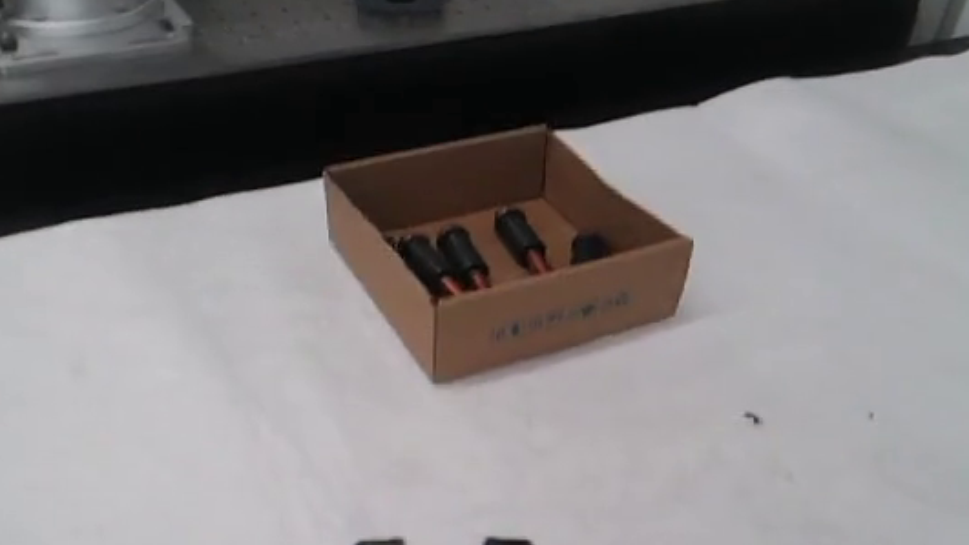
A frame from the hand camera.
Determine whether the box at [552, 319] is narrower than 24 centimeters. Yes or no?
yes
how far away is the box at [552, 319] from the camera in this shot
The depth of the box at [552, 319] is 44.8 centimeters.
